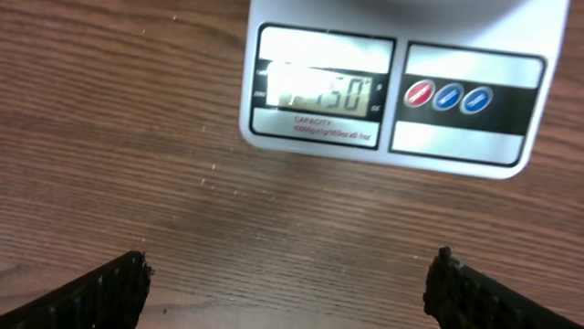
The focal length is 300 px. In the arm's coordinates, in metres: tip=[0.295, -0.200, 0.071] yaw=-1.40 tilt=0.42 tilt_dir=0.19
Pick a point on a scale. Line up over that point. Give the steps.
Scale: pixel (394, 82)
Spot straight below the gripper: (292, 219)
Offset right in the image ~ 0.050 m
Offset up in the image ~ 0.074 m
Image right, in the arm's axes = (cos(yaw), sin(yaw)) = (cos(-1.40), sin(-1.40)) = (0.170, -0.985)
Image up, in the arm's axes = (-sin(yaw), cos(yaw)) = (0.985, 0.170)
Move = offset right * image right + offset up * image up = 0.050 * (0.170, -0.985) + 0.074 * (0.985, 0.170) = (0.081, -0.037) m
Target = tip + move = (0.295, -0.200) + (0.081, -0.037) = (0.376, -0.237) m
Length of the move = sqrt(0.081**2 + (-0.037)**2) = 0.089 m
Lined up already (within 0.02 m)? 0.089 >= 0.02, so no
